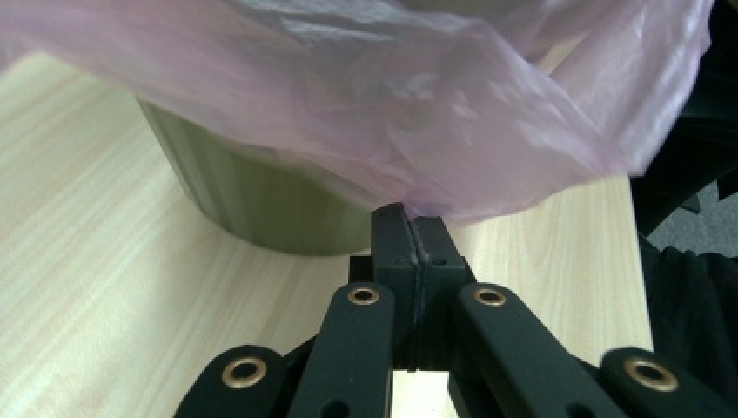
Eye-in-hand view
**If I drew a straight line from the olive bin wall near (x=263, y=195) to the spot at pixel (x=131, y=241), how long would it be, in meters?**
The distance is about 0.081 m.

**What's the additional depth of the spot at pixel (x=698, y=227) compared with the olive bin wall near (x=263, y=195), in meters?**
Estimated 1.063 m.

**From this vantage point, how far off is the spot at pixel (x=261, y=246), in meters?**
Its depth is about 0.190 m.

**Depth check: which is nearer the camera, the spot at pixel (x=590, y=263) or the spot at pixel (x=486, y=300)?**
Going with the spot at pixel (x=486, y=300).

